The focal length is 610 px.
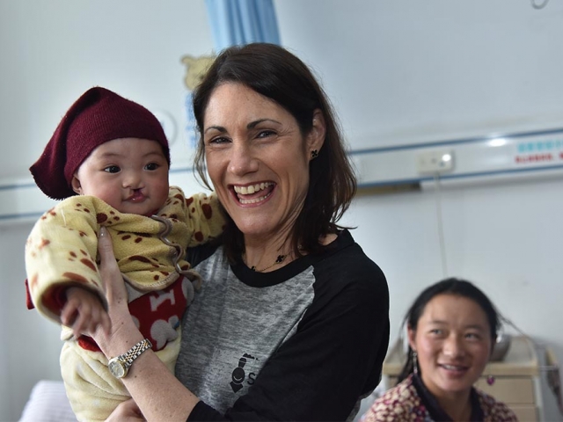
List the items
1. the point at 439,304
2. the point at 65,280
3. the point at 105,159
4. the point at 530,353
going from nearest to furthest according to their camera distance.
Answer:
the point at 65,280
the point at 105,159
the point at 439,304
the point at 530,353

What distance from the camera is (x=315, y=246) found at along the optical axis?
0.88 m

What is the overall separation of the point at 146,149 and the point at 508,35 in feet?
4.09

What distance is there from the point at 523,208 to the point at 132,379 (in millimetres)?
1495

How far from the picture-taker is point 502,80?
1.91 metres

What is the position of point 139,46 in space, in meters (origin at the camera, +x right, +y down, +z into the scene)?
(-0.50, -0.58, 2.11)

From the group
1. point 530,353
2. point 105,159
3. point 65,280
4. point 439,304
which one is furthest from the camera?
point 530,353

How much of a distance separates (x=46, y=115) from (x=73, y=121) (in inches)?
46.1

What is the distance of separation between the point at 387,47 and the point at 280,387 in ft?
4.24

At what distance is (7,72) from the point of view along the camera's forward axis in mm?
1703

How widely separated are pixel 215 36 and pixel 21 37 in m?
0.60

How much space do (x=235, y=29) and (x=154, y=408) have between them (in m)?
1.43

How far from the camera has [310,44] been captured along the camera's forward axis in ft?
6.07

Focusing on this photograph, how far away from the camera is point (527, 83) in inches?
74.2

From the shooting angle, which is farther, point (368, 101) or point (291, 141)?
point (368, 101)

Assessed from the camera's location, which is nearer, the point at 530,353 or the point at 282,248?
the point at 282,248

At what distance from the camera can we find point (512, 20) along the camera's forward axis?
165 cm

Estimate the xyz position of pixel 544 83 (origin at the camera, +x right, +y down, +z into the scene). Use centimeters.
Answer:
(81, -39, 186)

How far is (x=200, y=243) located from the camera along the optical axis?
1021 mm

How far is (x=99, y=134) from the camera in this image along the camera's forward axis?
88 centimetres

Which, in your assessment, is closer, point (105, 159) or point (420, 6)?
point (105, 159)

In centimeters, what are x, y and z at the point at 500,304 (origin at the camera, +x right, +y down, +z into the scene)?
(69, 30, 192)

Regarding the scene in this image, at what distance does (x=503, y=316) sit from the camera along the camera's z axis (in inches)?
72.9
